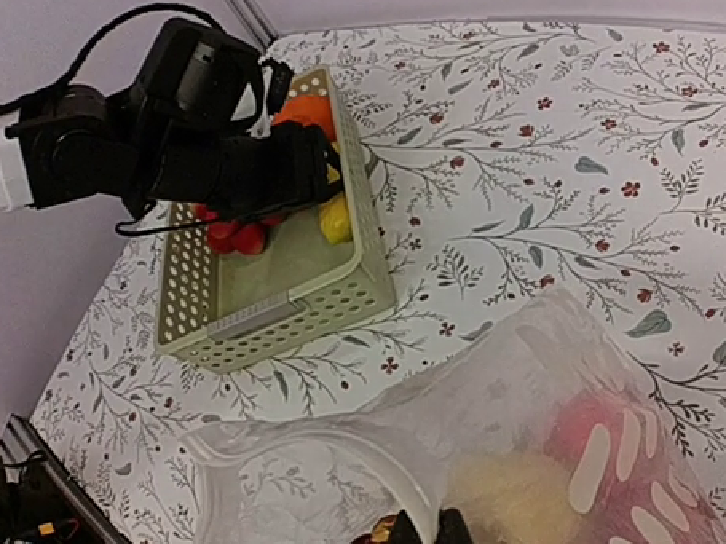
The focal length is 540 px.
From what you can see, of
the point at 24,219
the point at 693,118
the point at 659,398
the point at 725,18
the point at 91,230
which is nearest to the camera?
the point at 659,398

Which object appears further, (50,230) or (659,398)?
(50,230)

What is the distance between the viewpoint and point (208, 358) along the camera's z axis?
18.77 inches

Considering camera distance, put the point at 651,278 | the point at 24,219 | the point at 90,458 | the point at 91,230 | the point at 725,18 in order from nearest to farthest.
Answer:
the point at 651,278 → the point at 725,18 → the point at 90,458 → the point at 24,219 → the point at 91,230

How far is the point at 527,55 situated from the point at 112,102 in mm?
433

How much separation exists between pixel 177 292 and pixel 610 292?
0.389 m

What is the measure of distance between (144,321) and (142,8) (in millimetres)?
370

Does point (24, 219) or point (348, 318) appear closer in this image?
point (348, 318)

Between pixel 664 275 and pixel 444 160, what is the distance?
0.245 m

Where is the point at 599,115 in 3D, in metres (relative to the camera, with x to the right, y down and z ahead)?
(0.221, -0.148, 0.464)

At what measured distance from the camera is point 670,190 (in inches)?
15.44

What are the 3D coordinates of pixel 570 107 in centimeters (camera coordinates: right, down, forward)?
(19.9, -16.0, 48.4)

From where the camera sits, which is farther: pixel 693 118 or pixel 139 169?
pixel 693 118

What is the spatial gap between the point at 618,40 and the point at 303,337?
1.462ft

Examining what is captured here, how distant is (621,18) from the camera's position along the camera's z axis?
0.517m

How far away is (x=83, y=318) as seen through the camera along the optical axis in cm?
68.6

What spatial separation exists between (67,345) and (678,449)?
30.29 inches

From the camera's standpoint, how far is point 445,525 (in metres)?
0.085

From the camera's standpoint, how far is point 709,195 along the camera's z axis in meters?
0.372

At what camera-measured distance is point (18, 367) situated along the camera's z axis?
0.664 metres

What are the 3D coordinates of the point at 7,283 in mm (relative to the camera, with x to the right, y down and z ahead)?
(-487, 19, 637)

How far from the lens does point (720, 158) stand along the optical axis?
38.1 cm

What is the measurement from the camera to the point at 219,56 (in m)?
0.323
